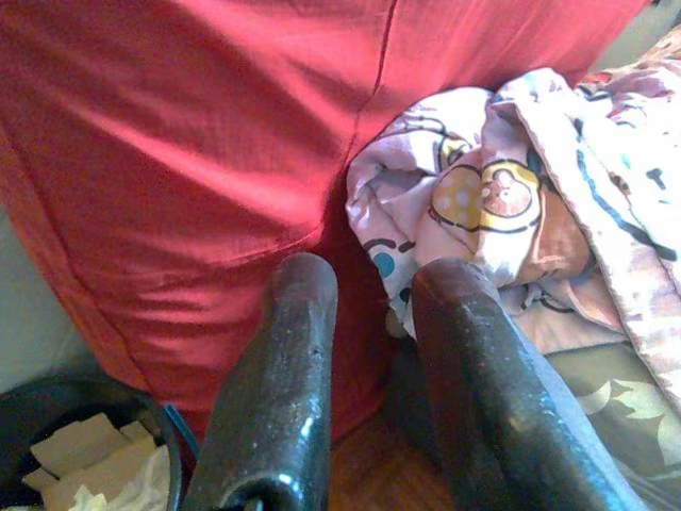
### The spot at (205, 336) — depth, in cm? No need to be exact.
45 cm

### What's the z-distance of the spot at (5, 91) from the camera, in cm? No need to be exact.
21 cm

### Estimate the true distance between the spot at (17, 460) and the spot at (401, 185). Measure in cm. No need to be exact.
58 cm

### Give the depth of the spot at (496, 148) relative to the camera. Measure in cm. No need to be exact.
39 cm

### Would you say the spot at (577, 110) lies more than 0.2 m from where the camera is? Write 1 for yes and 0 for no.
1

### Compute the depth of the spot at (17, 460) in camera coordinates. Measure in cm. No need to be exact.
53 cm

